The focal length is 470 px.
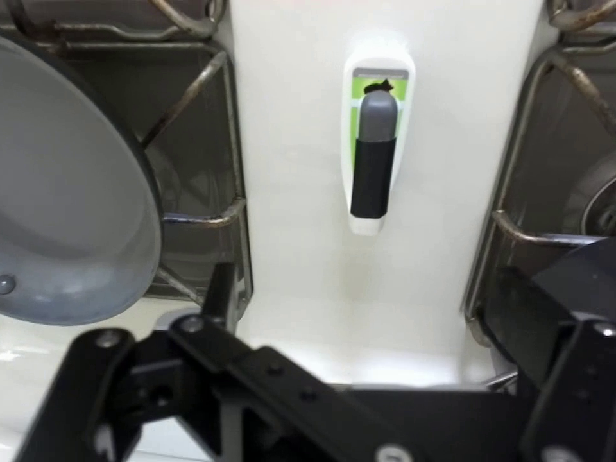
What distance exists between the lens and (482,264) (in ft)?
1.17

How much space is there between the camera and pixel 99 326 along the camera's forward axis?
1.423ft

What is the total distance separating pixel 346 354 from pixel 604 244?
0.741 ft

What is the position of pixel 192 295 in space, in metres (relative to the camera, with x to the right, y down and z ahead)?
(-0.090, 0.050, 0.360)

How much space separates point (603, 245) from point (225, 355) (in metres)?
0.26

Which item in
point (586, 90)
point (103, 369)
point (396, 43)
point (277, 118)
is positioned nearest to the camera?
point (103, 369)

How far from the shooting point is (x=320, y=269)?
14.84 inches

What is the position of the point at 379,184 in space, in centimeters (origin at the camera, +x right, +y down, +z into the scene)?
(3.7, -2.4, 25.0)

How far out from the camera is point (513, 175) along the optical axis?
0.31m

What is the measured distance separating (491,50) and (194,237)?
0.25 metres

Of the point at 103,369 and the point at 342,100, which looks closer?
the point at 103,369

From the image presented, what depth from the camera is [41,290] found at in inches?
13.40

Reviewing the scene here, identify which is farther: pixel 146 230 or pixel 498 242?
pixel 498 242

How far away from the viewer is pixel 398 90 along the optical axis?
263mm

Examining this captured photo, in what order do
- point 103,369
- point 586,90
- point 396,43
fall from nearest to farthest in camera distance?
point 103,369
point 586,90
point 396,43

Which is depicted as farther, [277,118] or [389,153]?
[277,118]

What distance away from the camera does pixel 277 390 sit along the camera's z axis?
0.09 meters

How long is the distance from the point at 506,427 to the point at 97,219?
30.8 centimetres

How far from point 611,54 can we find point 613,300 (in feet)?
0.44

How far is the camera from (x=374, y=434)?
7.4cm

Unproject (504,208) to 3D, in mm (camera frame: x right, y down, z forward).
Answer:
(131, -15, 326)

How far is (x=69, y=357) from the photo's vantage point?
0.10 meters
